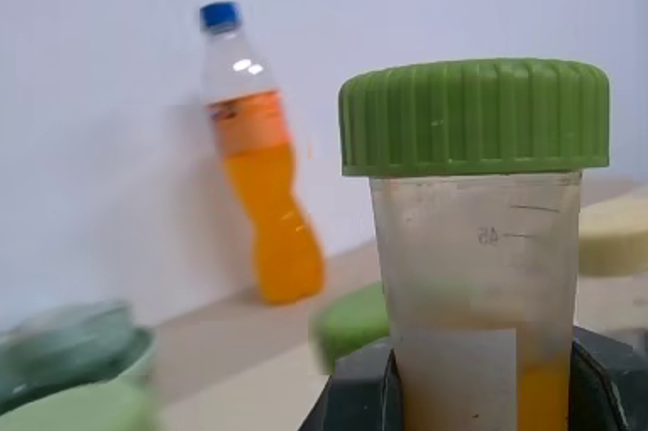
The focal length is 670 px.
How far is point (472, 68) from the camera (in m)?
0.07
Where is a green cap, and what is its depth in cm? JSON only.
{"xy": [508, 115], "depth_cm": 7.1}
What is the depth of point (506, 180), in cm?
7.5
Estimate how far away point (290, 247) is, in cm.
58.7
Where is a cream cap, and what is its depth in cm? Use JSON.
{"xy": [628, 235], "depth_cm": 17.4}
